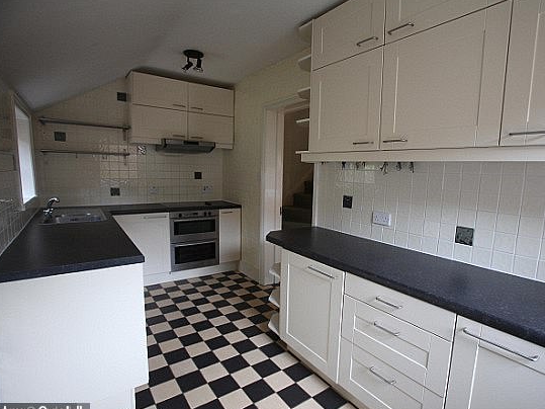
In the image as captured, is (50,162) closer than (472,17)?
No

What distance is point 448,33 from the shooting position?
1.29m

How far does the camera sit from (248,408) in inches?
64.0

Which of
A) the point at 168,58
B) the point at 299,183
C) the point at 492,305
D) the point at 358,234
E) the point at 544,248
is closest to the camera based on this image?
the point at 492,305

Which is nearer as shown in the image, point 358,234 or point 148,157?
point 358,234

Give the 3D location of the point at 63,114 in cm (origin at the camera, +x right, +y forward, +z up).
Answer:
(-221, 325, 95)

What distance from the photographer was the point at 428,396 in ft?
3.99

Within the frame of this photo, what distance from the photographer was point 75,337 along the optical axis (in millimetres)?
1437

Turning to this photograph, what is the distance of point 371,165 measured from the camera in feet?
6.63

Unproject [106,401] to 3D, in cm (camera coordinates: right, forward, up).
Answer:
(-85, 154, -101)

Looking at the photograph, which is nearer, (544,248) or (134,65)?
(544,248)

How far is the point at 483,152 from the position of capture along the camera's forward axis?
1.20m

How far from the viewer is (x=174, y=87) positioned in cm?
342

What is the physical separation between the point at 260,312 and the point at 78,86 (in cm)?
271

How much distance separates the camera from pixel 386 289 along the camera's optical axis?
1364 mm

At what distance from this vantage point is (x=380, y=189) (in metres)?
1.97

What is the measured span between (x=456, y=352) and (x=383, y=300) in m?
0.35

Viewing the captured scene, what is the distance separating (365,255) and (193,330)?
5.26ft

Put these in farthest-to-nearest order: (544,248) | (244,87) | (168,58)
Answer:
(244,87) → (168,58) → (544,248)

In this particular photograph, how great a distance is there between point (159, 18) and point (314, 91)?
1109 millimetres

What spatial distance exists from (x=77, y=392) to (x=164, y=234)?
77.6 inches

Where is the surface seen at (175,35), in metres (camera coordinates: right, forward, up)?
(-0.78, 2.41, 1.36)

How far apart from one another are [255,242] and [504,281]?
2.54m
